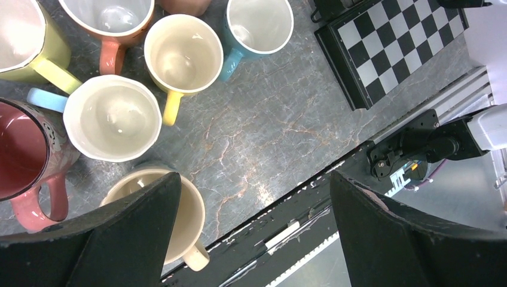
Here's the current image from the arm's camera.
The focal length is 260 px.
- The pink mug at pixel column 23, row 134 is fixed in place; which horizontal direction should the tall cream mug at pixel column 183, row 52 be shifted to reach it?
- Left
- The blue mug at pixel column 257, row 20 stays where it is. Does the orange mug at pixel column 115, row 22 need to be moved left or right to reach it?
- Right
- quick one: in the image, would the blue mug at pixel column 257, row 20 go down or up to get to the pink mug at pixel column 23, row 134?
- Down
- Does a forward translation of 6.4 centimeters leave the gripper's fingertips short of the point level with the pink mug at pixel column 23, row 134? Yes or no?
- Yes
